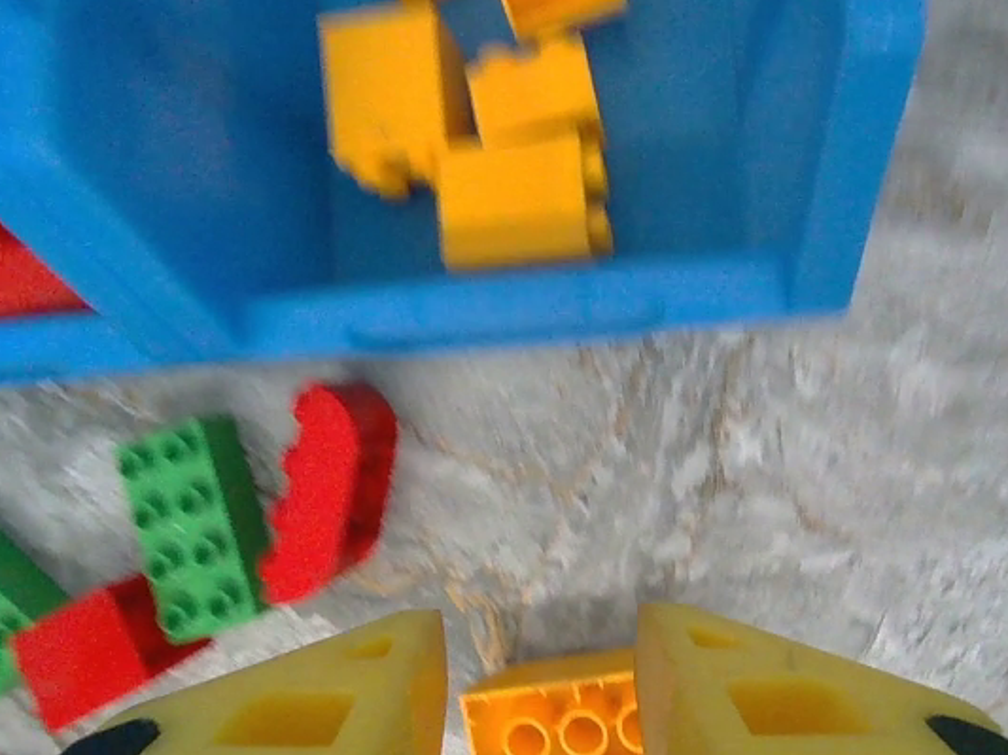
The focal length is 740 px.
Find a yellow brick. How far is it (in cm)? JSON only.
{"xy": [390, 57], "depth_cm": 19.6}
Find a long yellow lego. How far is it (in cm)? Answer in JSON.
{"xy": [555, 725], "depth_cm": 20.2}
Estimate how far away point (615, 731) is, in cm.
20.0
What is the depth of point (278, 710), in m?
0.07
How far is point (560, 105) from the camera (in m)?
0.19
